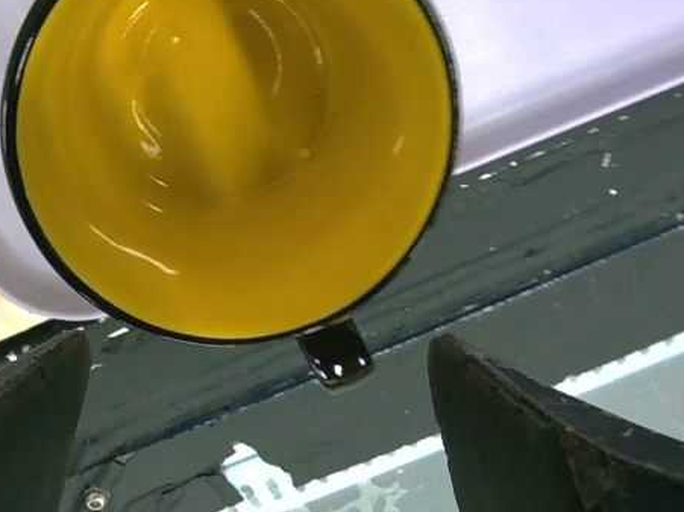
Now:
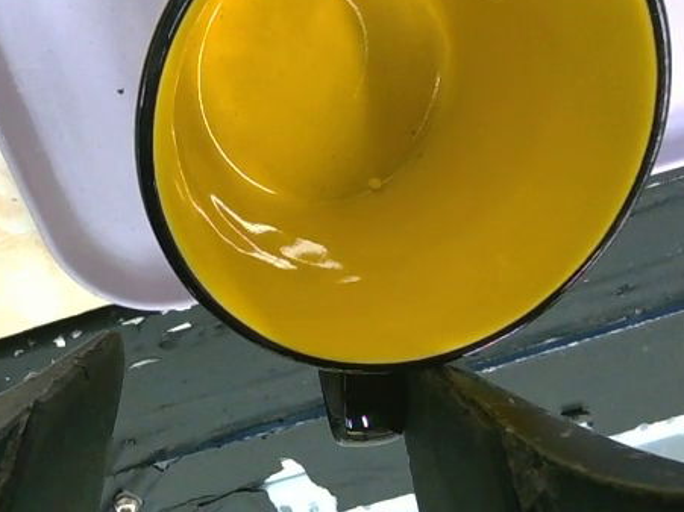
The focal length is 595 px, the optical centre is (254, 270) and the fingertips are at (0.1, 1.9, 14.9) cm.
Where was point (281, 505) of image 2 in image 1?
[240, 485]
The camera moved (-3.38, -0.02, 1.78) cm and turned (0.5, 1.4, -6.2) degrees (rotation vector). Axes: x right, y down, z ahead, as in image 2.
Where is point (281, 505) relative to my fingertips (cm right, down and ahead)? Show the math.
Match in image 1: (240, 485)
Lens distortion: small
With the camera's turn undone = (240, 485) rotated by (-0.5, -1.4, 6.2) degrees = (202, 488)
Shift in x = 202 - 281 = -79 px
Pixels from centre = 202 - 254 = -52 px
Depth = (focal length * move right - pixels from centre * move ahead) / shift = (595 * (-3.38) - (-52) * 1.78) / (-79) = (-2011.1 - (-92.56)) / (-79) = -1918.54 / (-79) = 24.3 cm
Right of the camera = (x - centre x) * depth / focal length = (281 - 254) * 24.3 / 595 = 1.1 cm
Down from the camera = (y - centre y) * depth / focal length = (505 - 270) * 24.3 / 595 = 9.6 cm
Offset = (right, down, depth) - fingertips = (1.1, 9.6, 24.3) - (0.1, 1.9, 14.9) = (1.0, 7.7, 9.4) cm
Would the fingertips close on that exact spot? no
